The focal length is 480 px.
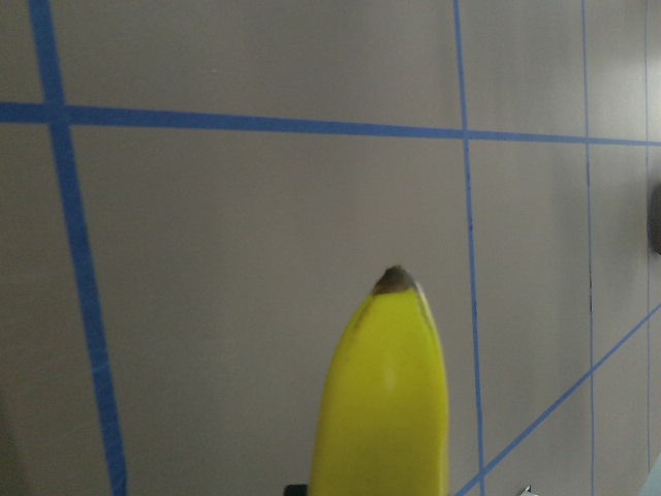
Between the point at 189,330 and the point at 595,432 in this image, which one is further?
the point at 595,432

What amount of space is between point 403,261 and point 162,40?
27.3 centimetres

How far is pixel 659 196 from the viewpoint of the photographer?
113.8 centimetres

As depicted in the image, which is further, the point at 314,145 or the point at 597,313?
the point at 597,313

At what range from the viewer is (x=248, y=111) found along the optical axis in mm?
324

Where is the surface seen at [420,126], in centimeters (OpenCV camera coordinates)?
(8.7, -11.9, 46.3)

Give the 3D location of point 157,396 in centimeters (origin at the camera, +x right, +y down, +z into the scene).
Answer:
(-10.3, 8.7, 28.6)

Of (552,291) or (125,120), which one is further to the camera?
(552,291)

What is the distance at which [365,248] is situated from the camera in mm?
412

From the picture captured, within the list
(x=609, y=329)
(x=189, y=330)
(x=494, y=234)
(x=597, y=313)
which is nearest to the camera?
(x=189, y=330)

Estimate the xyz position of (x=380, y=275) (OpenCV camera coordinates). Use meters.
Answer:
(0.045, 0.023, 0.427)

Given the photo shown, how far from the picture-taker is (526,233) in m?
0.637

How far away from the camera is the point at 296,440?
364 millimetres

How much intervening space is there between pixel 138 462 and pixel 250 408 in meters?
0.079

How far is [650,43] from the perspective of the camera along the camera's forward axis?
1050 millimetres

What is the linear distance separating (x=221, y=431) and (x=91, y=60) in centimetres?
23.6

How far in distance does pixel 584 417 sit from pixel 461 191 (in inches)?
21.40

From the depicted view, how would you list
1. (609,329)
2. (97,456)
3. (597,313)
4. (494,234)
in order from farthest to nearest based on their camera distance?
(609,329) > (597,313) > (494,234) > (97,456)

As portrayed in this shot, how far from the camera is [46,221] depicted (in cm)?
24.2

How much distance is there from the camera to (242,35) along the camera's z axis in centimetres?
31.9

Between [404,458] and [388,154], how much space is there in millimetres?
346

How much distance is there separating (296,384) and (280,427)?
0.032m

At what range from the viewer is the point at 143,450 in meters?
0.280
